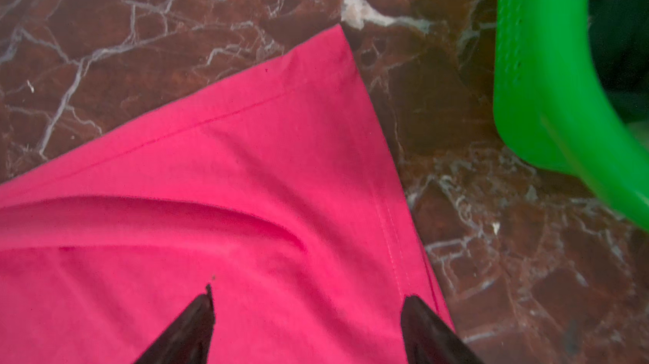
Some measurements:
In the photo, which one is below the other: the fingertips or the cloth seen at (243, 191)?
the fingertips

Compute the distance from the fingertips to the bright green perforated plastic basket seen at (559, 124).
~10.1cm

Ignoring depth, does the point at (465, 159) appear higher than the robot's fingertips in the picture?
yes

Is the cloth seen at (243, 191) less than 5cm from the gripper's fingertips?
no

